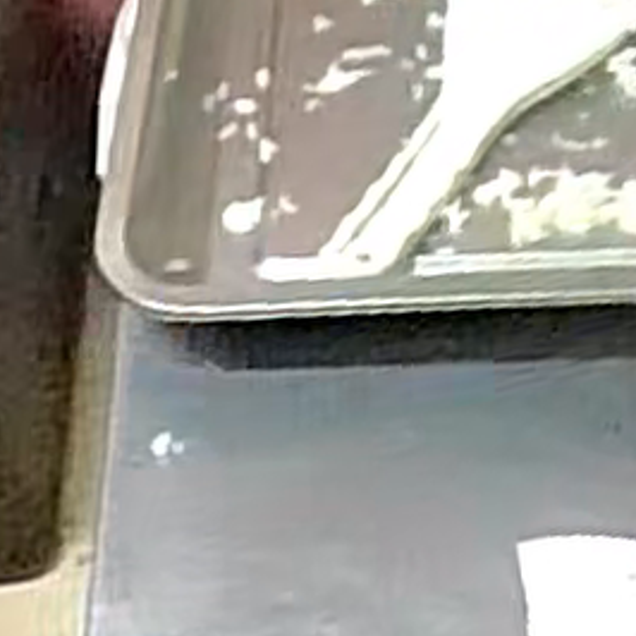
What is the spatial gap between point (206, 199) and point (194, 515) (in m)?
0.156

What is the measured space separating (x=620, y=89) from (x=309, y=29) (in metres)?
0.155

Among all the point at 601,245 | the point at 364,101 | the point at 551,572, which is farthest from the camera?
the point at 364,101

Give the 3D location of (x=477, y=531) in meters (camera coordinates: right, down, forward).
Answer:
(0.058, 0.078, 0.617)

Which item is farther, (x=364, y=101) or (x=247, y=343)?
(x=364, y=101)

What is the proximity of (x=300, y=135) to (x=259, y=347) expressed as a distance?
136 mm

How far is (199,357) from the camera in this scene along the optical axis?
2.188ft

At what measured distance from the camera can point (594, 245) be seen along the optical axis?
2.232 feet

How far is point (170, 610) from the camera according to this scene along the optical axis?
614 millimetres

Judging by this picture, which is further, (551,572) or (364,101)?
(364,101)

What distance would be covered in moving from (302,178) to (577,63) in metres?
0.138

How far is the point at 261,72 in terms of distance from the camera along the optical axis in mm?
782

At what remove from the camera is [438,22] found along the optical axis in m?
0.785

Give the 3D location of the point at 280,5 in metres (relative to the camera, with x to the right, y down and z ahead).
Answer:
(-0.018, -0.152, 0.813)

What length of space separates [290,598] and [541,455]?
107 mm

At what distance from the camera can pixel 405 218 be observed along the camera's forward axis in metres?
0.701

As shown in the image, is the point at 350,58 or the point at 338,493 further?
the point at 350,58

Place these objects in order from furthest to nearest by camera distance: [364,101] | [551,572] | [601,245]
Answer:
[364,101], [601,245], [551,572]

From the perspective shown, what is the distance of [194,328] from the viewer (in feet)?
2.167

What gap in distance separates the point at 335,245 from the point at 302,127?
0.314ft

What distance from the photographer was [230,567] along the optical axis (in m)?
0.623

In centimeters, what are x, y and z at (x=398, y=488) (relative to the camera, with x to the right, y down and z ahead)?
(3.0, 6.4, 63.4)

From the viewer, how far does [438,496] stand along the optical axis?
629 millimetres
